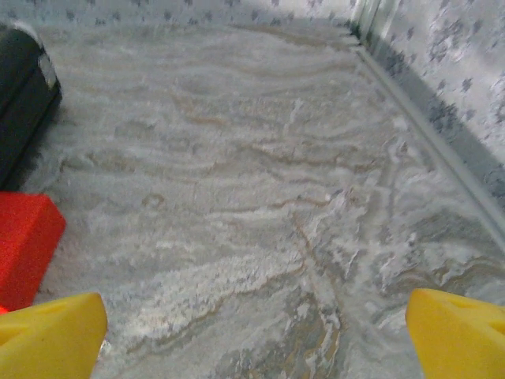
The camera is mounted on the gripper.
1. To get my fingers lined up with the red block at column 24, row 241, which way and how far do I move sideways?
A) right 12 cm
B) left 12 cm
B)
2. how much further forward from the fingertips to the red block at column 24, row 241
A) 6 cm
B) 11 cm
A)
